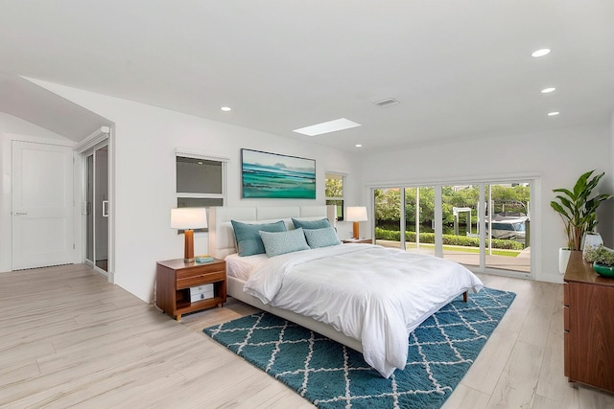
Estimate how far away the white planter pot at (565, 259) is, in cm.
439.8
